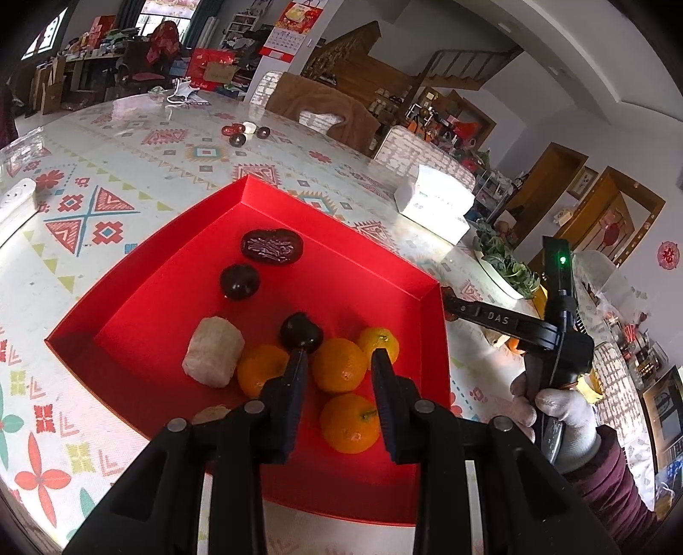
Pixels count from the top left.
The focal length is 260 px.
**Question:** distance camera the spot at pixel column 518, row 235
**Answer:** Its depth is about 295.8 cm.

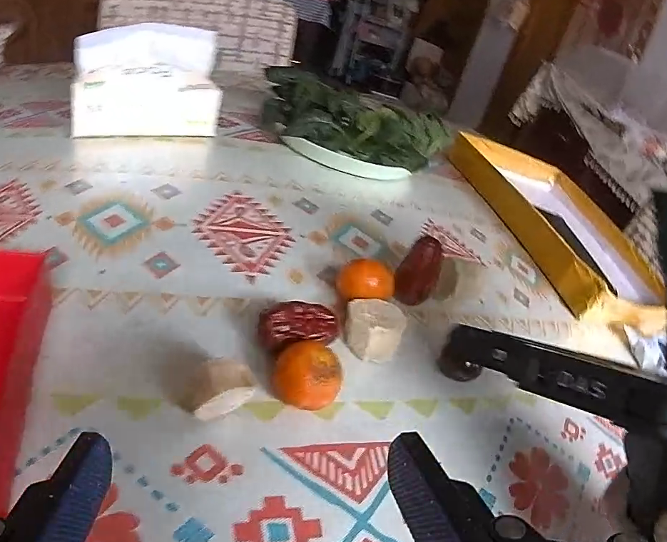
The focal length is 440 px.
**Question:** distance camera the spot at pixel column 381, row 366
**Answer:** Its depth is about 25.1 cm.

